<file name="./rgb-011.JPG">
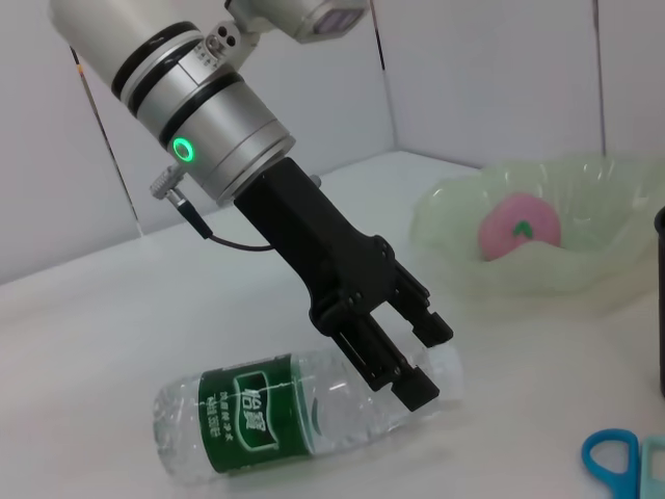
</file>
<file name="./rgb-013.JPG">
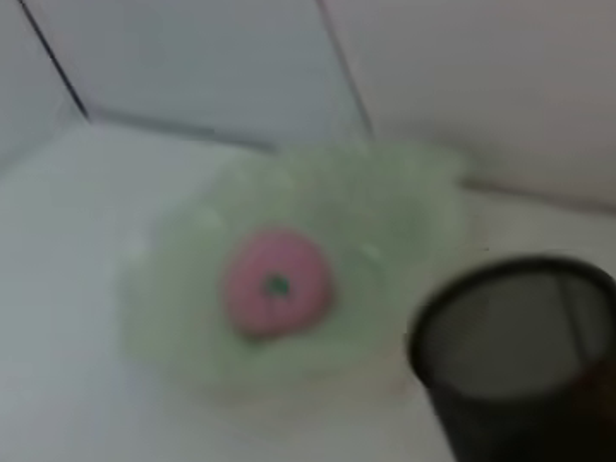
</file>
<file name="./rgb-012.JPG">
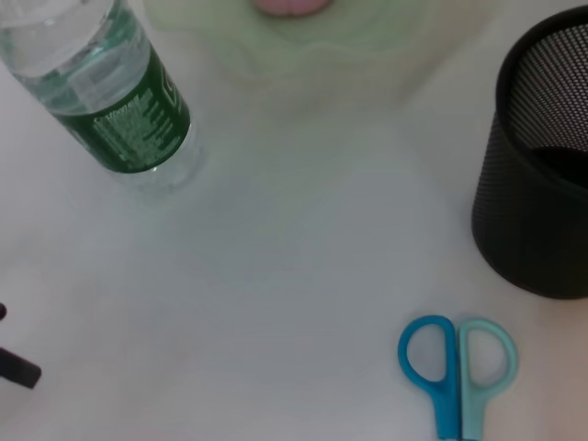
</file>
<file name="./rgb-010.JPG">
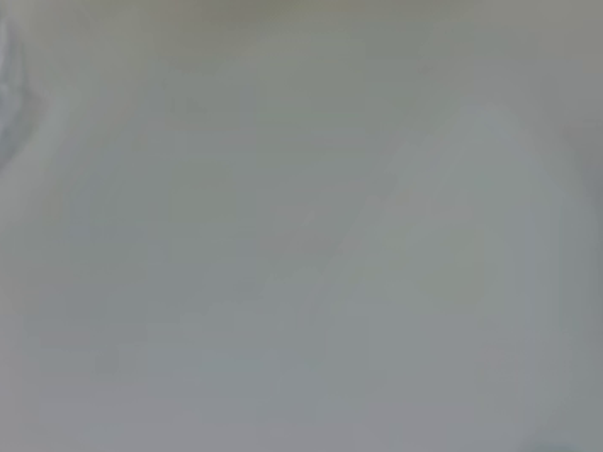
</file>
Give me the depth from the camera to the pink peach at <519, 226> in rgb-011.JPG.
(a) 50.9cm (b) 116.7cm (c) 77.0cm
(a)

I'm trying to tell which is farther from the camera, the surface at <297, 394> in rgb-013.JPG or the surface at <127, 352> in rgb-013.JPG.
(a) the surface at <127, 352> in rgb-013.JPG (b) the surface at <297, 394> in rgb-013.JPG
(a)

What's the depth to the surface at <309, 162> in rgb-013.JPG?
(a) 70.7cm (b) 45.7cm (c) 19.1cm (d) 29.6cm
(a)

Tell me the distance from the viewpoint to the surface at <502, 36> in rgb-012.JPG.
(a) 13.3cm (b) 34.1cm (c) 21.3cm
(b)

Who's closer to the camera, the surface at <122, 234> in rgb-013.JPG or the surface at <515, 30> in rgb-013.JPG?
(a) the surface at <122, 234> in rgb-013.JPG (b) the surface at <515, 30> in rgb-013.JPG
(b)

